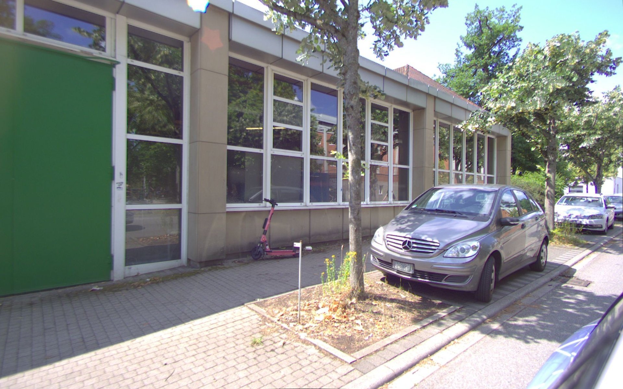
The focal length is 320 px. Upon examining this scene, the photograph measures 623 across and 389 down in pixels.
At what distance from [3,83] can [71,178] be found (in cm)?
144

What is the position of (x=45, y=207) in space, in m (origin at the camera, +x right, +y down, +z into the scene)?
(-3.81, 0.23, 4.69)

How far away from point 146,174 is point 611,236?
14162mm

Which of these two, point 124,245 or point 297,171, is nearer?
point 124,245

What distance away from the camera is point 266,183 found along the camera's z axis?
7153 mm

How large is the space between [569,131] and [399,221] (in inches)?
593

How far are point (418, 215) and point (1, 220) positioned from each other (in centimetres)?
600

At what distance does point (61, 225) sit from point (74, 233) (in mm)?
200

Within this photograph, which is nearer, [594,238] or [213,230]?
[213,230]

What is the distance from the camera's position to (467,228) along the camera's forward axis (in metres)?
4.46

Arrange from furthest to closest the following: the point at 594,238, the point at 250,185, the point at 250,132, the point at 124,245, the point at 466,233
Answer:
1. the point at 250,132
2. the point at 594,238
3. the point at 250,185
4. the point at 124,245
5. the point at 466,233

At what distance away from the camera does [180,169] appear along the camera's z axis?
5975mm

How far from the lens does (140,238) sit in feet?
18.6

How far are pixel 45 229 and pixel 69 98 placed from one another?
191 cm

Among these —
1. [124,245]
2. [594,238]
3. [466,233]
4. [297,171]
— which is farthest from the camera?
[594,238]

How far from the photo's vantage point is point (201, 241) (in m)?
5.71

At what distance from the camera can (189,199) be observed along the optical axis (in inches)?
236

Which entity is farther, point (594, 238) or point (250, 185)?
point (594, 238)

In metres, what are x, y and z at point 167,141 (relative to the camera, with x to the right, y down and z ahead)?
(-2.53, -0.86, 5.84)

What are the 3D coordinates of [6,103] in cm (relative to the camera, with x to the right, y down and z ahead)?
(-412, -116, 442)

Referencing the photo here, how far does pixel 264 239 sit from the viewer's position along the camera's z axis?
6.54 m

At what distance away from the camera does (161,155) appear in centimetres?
575

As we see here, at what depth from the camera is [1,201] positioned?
440 cm
